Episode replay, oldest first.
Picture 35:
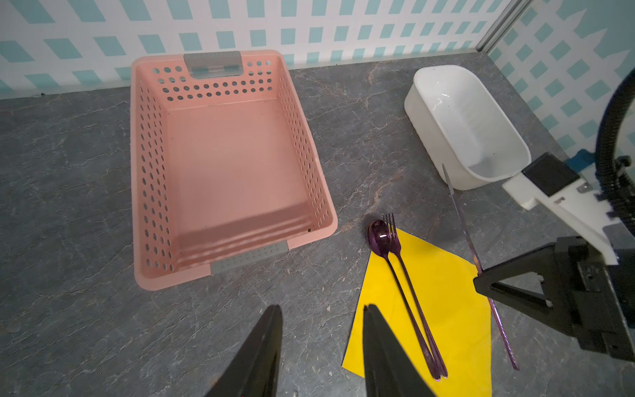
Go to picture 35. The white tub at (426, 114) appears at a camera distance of 16.3 in.
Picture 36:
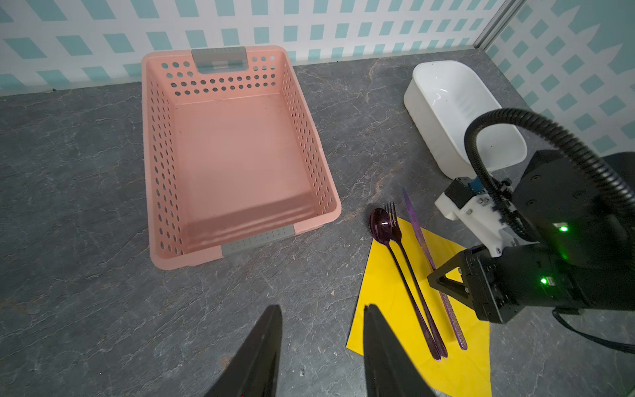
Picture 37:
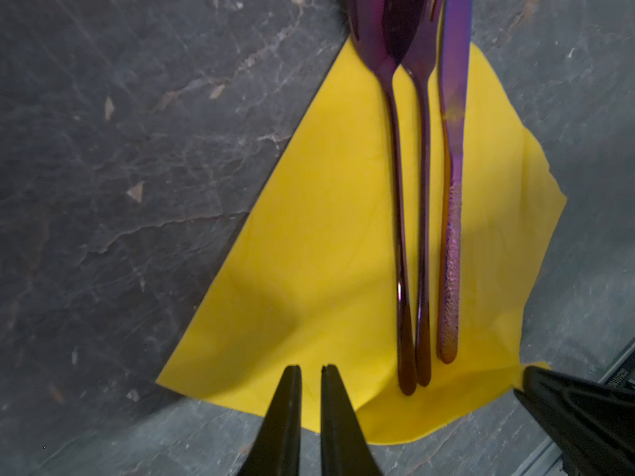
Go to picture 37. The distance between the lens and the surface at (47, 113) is 2.9 in.
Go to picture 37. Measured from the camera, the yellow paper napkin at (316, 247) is 4.6 in away.
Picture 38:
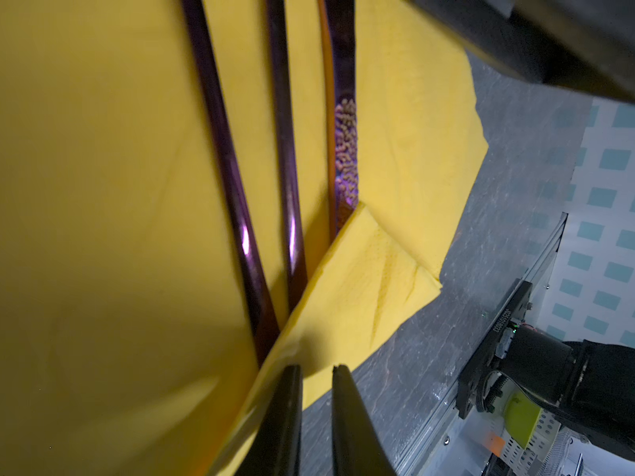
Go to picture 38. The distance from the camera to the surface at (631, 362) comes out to 9.8 in.
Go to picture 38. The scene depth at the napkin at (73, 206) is 1.9 in.
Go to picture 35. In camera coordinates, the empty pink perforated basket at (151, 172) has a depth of 11.0 in.
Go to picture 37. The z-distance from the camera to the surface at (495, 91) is 6.0 in.
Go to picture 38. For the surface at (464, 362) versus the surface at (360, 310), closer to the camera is the surface at (360, 310).
